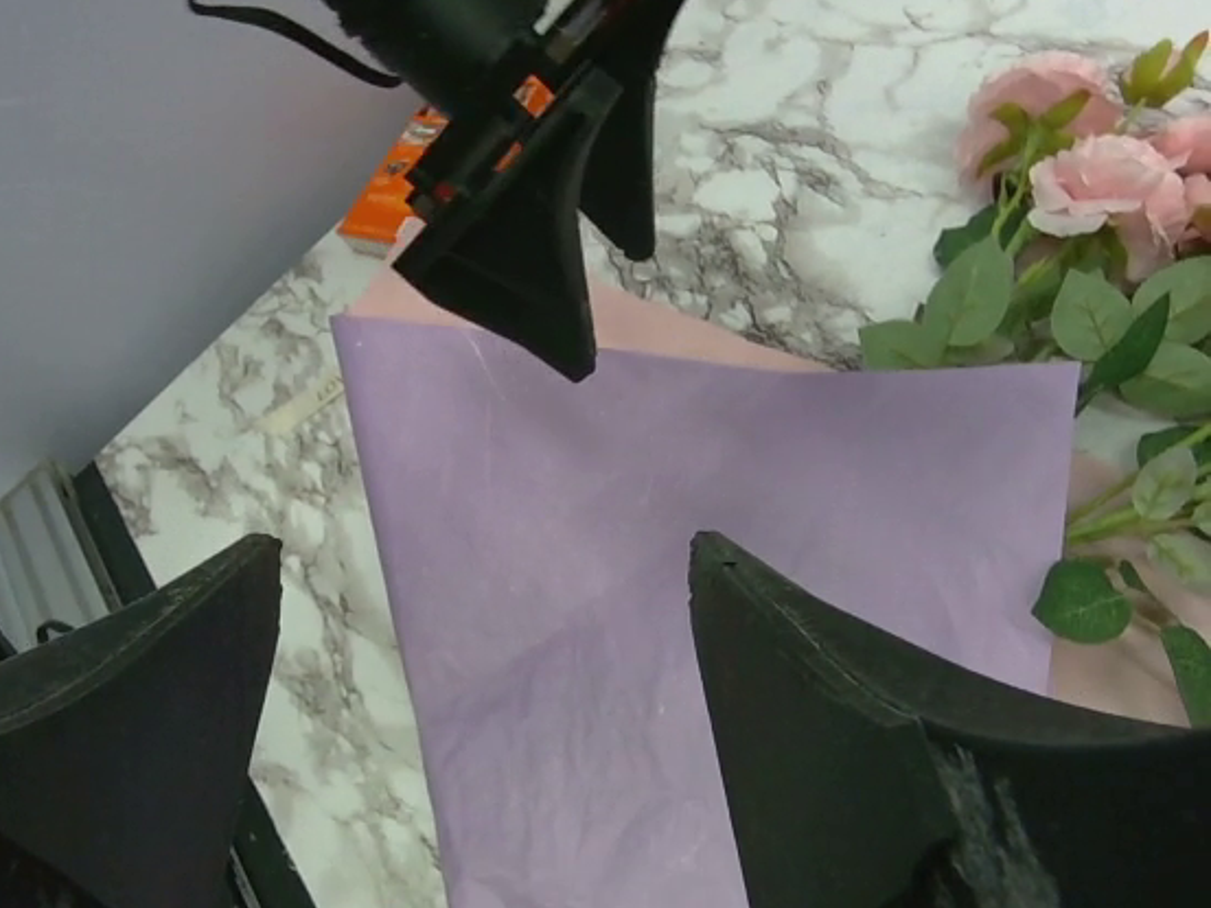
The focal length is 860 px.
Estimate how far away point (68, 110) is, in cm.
55.7
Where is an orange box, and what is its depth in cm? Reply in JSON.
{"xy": [382, 211], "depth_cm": 63.4}
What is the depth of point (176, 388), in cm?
67.8
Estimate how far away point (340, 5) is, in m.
0.286
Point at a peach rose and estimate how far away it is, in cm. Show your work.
Location: (1120, 182)
Edge pixels: (1092, 231), (1141, 140)
Size in pixels = √((1141 - 1092)² + (231 - 140)²) = 103 px
Actual size ≈ 4.7 cm
Depth = focal length × actual size / size in pixels = 860 × 4.7 / 103 = 39.2 cm
